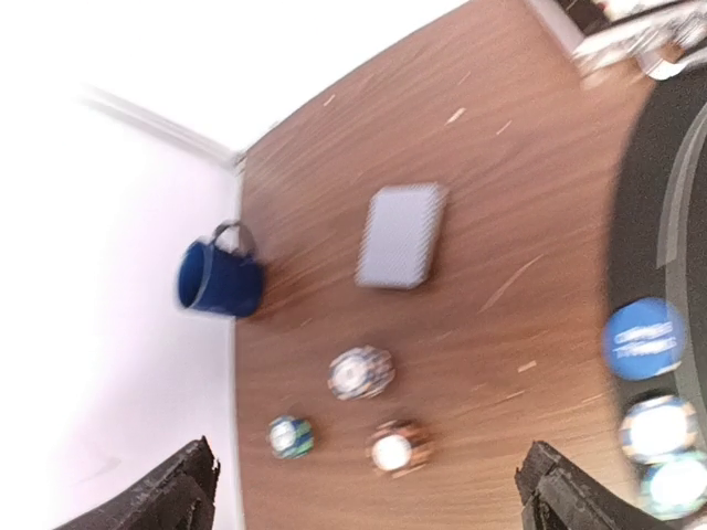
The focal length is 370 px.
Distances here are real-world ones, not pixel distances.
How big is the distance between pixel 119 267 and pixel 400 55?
1.519 feet

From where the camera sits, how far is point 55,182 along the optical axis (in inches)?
14.95

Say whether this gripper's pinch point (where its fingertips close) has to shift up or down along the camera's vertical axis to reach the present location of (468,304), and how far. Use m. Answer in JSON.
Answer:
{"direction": "up", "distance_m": 0.031}

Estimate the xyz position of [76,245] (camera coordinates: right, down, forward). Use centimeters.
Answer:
(-37.8, -4.0, 39.1)

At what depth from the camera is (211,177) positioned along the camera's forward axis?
0.62 metres

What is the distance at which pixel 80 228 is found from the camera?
0.40 m

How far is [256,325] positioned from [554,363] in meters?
0.34

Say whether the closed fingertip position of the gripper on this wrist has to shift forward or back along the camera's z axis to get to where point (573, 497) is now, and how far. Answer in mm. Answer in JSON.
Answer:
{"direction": "back", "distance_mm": 29}

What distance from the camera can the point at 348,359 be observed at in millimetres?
307

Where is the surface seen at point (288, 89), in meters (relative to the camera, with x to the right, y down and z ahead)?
(-0.114, -0.287, 0.519)

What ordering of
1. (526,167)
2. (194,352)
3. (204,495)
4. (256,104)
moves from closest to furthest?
(204,495)
(526,167)
(194,352)
(256,104)

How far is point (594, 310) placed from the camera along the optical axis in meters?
0.22

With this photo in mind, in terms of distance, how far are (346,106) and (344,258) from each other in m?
0.21

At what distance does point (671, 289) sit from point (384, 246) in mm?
231

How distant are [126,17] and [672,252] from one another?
0.63m

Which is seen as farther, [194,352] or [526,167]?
[194,352]

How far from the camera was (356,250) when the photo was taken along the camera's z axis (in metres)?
0.37

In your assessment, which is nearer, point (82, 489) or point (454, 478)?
point (454, 478)

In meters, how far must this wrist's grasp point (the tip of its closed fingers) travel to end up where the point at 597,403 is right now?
0.19

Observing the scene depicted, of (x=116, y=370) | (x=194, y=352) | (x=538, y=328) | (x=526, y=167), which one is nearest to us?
(x=538, y=328)

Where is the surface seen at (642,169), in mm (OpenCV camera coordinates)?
(202, -77, 209)

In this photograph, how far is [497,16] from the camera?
323 millimetres

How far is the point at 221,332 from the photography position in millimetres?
542

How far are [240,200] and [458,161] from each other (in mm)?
365

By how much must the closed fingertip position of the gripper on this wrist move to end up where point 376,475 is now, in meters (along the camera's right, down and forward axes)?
(0.010, 0.120, 0.198)

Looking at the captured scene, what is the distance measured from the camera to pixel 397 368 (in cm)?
30.7

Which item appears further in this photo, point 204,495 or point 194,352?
point 194,352
